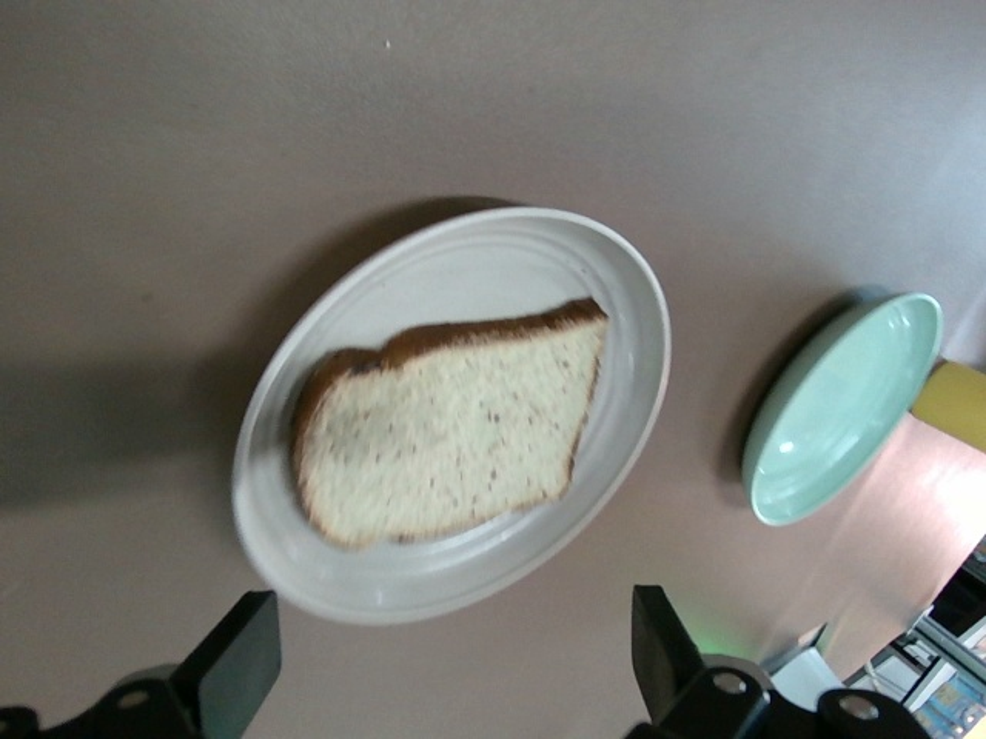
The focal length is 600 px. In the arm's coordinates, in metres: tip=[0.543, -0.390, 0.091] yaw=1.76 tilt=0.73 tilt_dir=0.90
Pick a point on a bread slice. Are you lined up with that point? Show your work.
Bread slice: at (447, 430)
Going straight down, the gripper lands at: (355, 431)
Error right in the image ≈ 0.038 m
Error up in the image ≈ -0.016 m
Image right, in the arm's axes = (cos(yaw), sin(yaw)) = (cos(1.76), sin(1.76)) = (-0.188, 0.982)
Image up, in the arm's axes = (-sin(yaw), cos(yaw)) = (-0.982, -0.188)
Move = error right × image right + error up × image up = 0.038 × (-0.188, 0.982) + (-0.016) × (-0.982, -0.188) = (0.009, 0.040) m
New position = tip + move = (0.543, -0.390) + (0.009, 0.040) = (0.552, -0.350) m
Distance to move = √(0.009² + 0.040²) = 0.041 m
Lined up (within 0.02 m)? 0.041 ≥ 0.02, so no
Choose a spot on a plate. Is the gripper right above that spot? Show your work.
Plate: at (501, 262)
Going straight down, the gripper lands at: (355, 431)
Error right in the image ≈ 0.069 m
Error up in the image ≈ 0.049 m
Image right, in the arm's axes = (cos(yaw), sin(yaw)) = (cos(1.76), sin(1.76)) = (-0.188, 0.982)
Image up, in the arm's axes = (-sin(yaw), cos(yaw)) = (-0.982, -0.188)
Move = error right × image right + error up × image up = 0.069 × (-0.188, 0.982) + 0.049 × (-0.982, -0.188) = (-0.061, 0.059) m
New position = tip + move = (0.543, -0.390) + (-0.061, 0.059) = (0.482, -0.331) m
Distance to move = √((-0.061)² + 0.059²) = 0.085 m
Lined up (within 0.02 m)? 0.085 ≥ 0.02, so no
